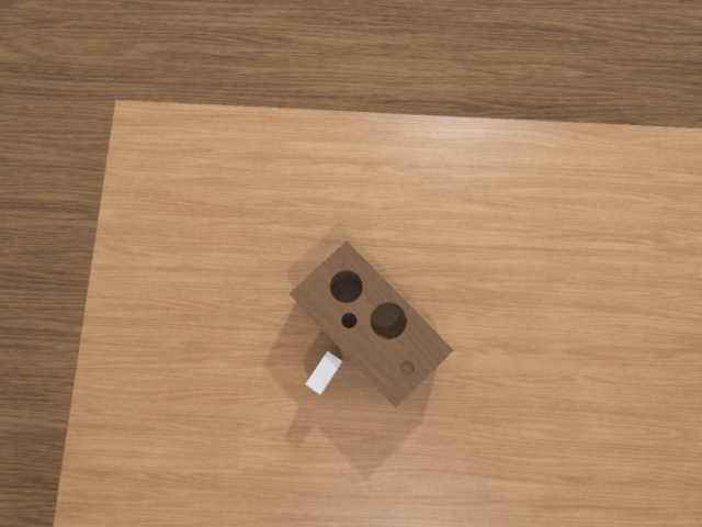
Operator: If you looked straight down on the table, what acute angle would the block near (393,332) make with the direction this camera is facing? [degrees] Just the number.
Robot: 44
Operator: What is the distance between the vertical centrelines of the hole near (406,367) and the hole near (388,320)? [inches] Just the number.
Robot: 2
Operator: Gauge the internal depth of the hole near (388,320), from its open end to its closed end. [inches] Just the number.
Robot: 1
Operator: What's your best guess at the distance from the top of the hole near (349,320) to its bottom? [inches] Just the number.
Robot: 1
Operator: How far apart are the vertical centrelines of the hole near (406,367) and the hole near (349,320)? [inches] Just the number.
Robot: 3
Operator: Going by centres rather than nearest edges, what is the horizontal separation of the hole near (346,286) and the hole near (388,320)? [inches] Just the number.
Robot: 2
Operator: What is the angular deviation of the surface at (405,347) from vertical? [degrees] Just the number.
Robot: 90
